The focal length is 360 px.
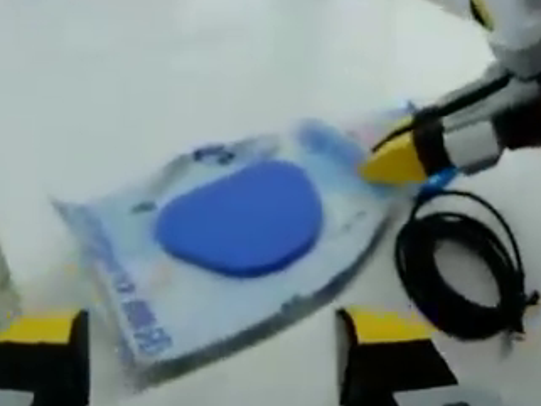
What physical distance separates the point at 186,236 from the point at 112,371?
0.082 metres

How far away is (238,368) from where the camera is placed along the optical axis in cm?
15.4

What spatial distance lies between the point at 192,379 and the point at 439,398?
111 mm

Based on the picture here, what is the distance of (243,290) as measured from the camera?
0.576 feet

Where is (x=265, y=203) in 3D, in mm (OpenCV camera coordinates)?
(-3, 0, 221)

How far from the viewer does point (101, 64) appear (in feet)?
1.078

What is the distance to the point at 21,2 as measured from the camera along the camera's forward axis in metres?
0.469

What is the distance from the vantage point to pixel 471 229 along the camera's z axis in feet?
0.806

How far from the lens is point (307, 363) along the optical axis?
6.42 inches

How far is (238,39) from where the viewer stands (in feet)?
1.472

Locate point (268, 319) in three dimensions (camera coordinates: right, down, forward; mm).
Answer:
(1, 59, 176)

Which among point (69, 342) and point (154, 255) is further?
point (154, 255)

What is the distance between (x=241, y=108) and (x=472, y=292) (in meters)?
0.247

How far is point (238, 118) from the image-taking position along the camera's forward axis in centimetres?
30.2

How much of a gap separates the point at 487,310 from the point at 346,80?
320 millimetres

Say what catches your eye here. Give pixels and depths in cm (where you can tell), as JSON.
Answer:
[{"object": "coiled black cable", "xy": [466, 263]}, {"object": "white table", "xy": [162, 53], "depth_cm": 37.5}]

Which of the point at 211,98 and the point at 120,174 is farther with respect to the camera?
the point at 211,98

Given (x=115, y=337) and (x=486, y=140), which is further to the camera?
(x=486, y=140)
